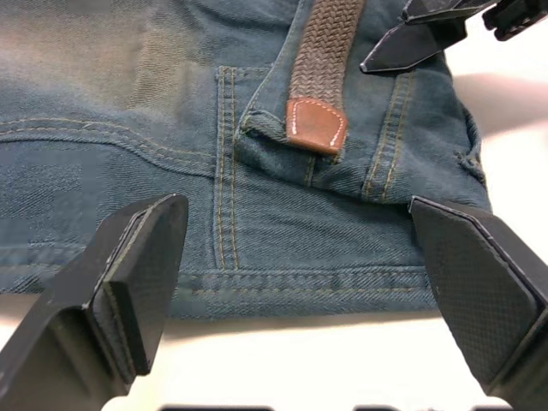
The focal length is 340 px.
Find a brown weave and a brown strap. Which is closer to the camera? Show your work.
Brown weave: pixel (330, 30), depth ~ 20.2 cm
Brown strap: pixel (317, 117), depth ~ 16.7 cm
Compare the depths: 16.7 < 20.2
Answer: brown strap
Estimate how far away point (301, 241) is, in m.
0.143
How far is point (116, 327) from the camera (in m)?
0.060
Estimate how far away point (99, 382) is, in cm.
6.0
